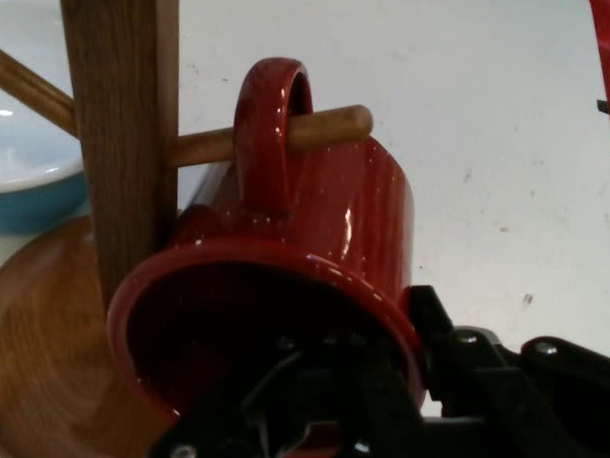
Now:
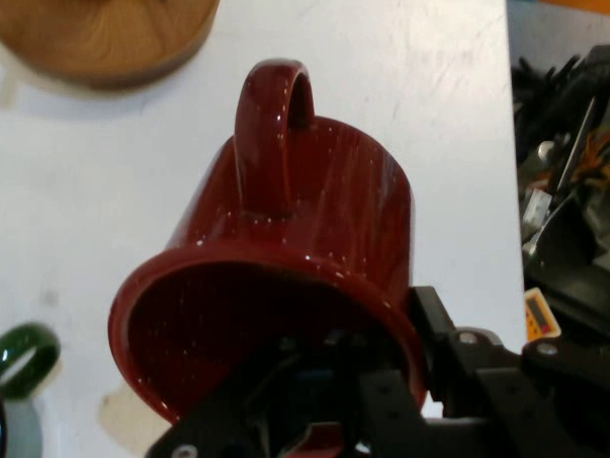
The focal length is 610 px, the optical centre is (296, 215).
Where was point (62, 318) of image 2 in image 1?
out of view
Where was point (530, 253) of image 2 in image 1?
out of view
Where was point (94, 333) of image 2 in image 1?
out of view
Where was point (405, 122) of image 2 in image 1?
out of view
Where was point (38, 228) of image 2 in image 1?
out of view
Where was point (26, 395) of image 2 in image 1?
out of view
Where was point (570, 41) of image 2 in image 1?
out of view
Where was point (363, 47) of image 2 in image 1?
out of view
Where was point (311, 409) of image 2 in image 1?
moved
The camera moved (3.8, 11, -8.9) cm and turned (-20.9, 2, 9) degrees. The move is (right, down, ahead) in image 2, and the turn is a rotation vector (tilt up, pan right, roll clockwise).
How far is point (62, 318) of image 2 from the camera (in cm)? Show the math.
In image 1: out of view, so can't triangulate
Depth ≈ 31.1 cm
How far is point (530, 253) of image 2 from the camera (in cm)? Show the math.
In image 1: out of view, so can't triangulate
Depth ≈ 71.4 cm
